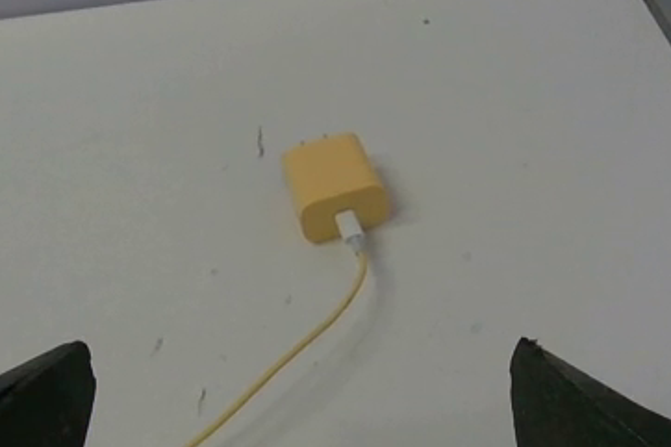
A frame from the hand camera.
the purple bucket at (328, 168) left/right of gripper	Not in this picture.
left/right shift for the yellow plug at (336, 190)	Right: 1.0cm.
